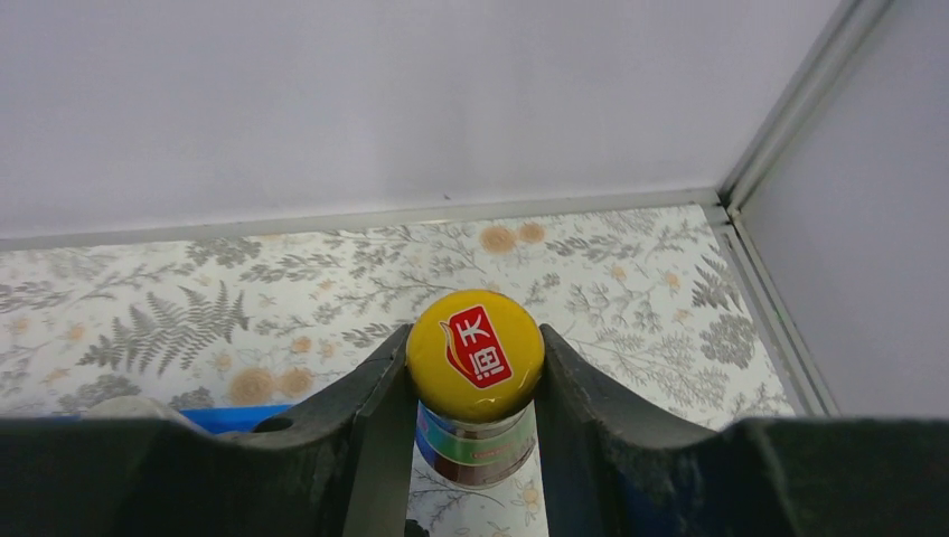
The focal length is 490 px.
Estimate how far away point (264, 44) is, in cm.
39.4
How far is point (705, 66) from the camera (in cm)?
46.3
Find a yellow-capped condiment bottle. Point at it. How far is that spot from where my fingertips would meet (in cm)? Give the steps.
Where the fingertips would meet: at (476, 333), depth ~ 14.9 cm
Yellow-capped condiment bottle: at (476, 341), depth ~ 11.4 cm
Forward = object depth - fingertip depth = 11.4 - 14.9 = -3.5 cm
Right of the fingertips ~ 0.0 cm
Down from the fingertips ~ -0.2 cm
Distance = sqrt(forward**2 + right**2 + down**2) = sqrt((-3.5)**2 + 0.0**2 + (-0.2)**2) = 3.5 cm
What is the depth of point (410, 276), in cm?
52.1
